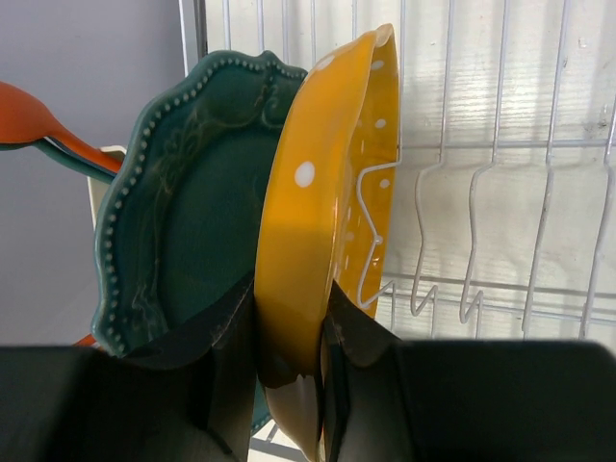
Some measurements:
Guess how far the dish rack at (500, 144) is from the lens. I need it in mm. 252 mm
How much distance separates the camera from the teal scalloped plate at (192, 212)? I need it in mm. 165 mm
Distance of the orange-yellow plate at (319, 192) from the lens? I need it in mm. 98 mm
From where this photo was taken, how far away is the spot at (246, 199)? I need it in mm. 188 mm
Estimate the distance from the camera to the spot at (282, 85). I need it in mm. 191 mm
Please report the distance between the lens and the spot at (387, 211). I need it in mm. 247 mm
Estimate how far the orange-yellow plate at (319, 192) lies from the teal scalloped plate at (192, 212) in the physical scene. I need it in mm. 86 mm
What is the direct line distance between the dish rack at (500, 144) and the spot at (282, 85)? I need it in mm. 157 mm
